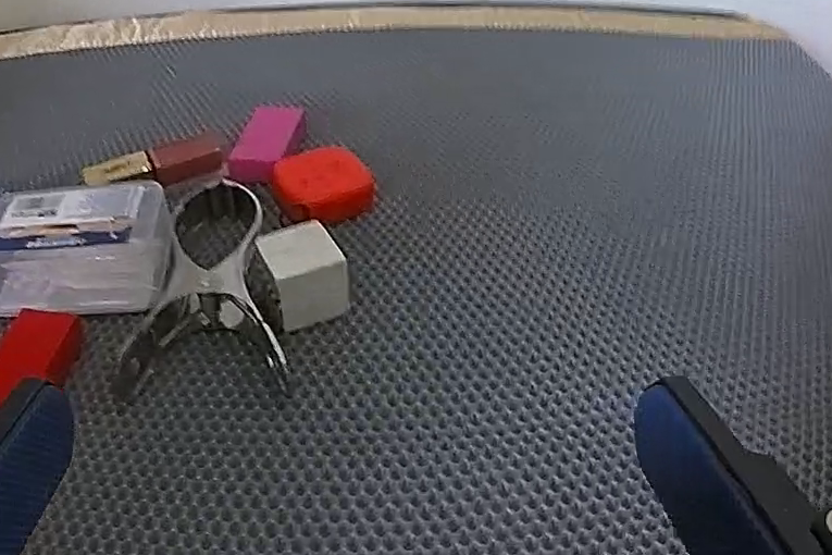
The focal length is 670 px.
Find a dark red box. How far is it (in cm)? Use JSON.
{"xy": [185, 159], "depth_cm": 37.6}
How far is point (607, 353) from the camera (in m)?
0.293
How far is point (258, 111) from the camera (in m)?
0.430
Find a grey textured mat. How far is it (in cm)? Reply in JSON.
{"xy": [521, 320], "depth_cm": 31.2}
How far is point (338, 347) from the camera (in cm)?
30.3
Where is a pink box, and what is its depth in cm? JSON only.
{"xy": [267, 143], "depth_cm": 39.6}
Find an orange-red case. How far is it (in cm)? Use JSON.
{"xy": [323, 181], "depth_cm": 35.9}
